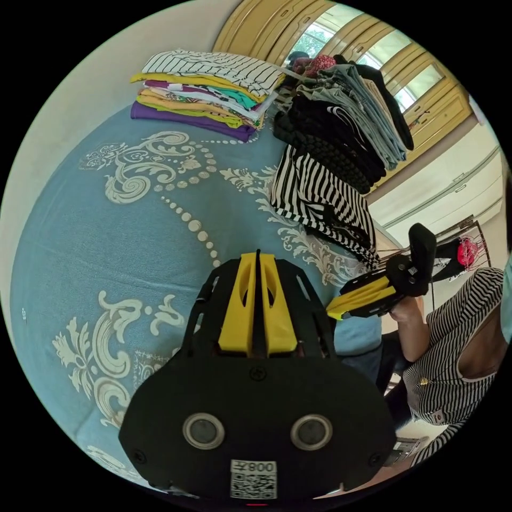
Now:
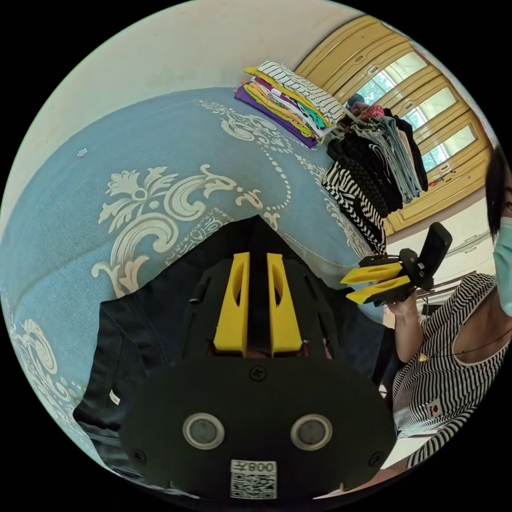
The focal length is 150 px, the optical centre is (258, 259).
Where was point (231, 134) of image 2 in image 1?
[118, 199]
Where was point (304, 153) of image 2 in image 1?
[236, 159]
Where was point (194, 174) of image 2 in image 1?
[98, 315]
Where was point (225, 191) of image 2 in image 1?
[135, 323]
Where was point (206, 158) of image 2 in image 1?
[97, 278]
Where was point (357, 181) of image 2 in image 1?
[323, 161]
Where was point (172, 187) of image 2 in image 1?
[92, 344]
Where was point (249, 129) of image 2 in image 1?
[144, 169]
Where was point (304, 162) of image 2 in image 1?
[237, 178]
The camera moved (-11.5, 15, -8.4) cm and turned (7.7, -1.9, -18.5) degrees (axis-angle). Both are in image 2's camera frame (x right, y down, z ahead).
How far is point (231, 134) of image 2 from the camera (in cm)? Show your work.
In image 1: (118, 199)
Lens distortion: too large to triangulate
Estimated depth ≈ 26.8 cm
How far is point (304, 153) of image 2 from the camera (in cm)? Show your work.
In image 1: (236, 159)
Lens distortion: too large to triangulate
Estimated depth ≈ 38.6 cm
